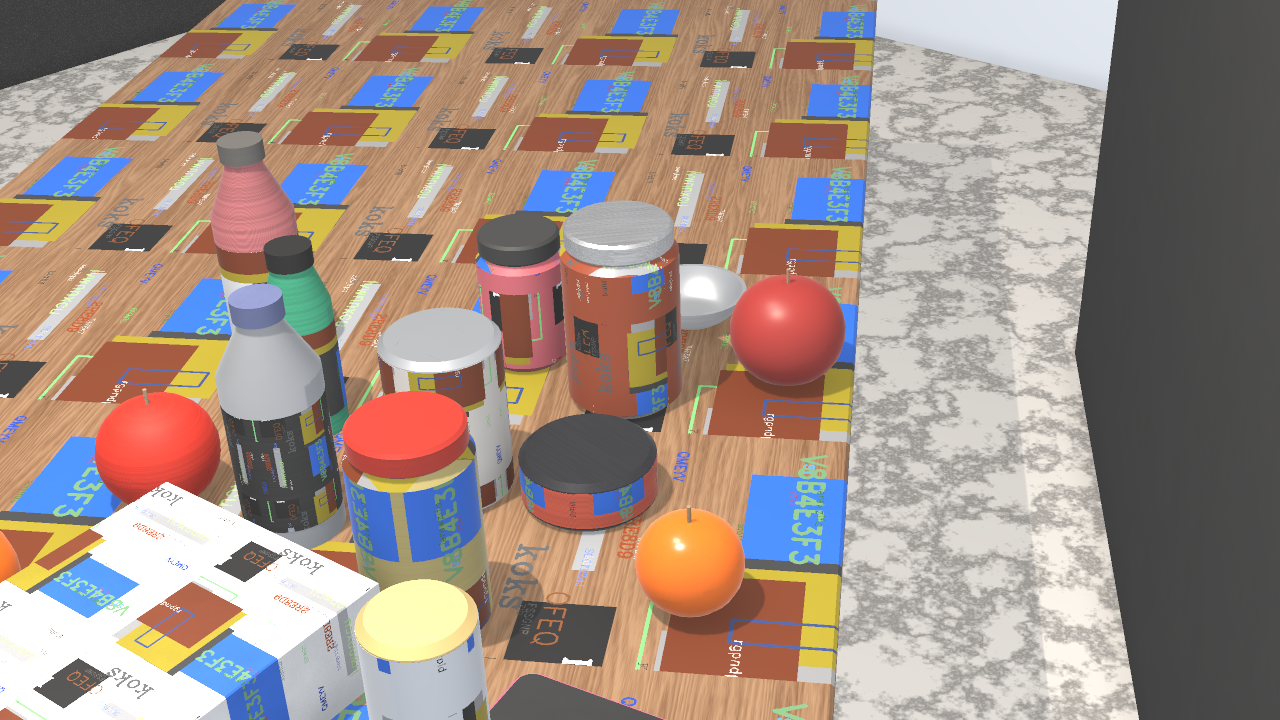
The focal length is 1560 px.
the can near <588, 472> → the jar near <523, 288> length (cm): 18
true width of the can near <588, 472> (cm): 8
